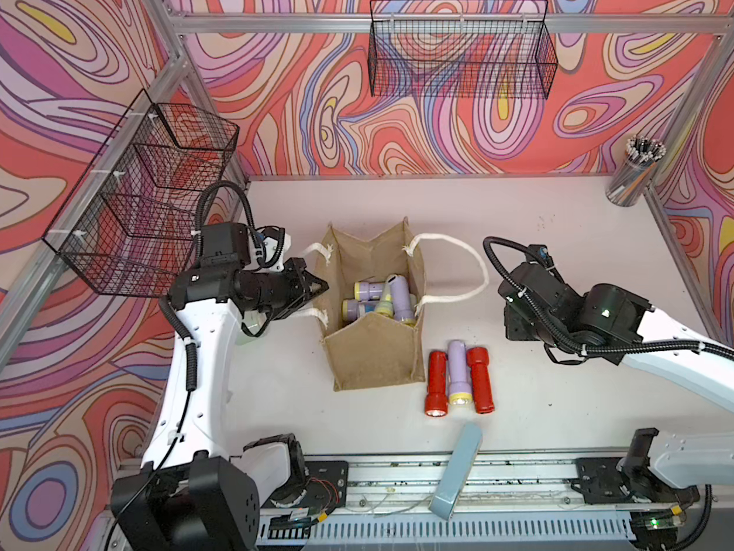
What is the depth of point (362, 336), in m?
0.71
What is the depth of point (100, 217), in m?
0.69
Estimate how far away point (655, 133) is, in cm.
116.2
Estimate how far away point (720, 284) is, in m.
0.97
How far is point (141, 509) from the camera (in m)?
0.37
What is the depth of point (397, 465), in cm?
78.5
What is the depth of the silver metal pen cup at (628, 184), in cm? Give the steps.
True size ≈ 12.8 cm
Opposite edges: (616, 205), (640, 164)
Size in pixels = sqrt((640 - 616)^2 + (205 - 164)^2) = 48 px
Focal length ≈ 430 px
Depth = focal length * true size / size in pixels = 430 * 12.8 / 48 = 114.7 cm
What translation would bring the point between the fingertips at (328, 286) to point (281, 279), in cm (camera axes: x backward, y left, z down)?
9.8, 5.1, -2.6
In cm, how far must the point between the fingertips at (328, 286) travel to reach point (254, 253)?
14.2
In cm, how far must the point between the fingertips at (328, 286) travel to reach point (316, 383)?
23.8
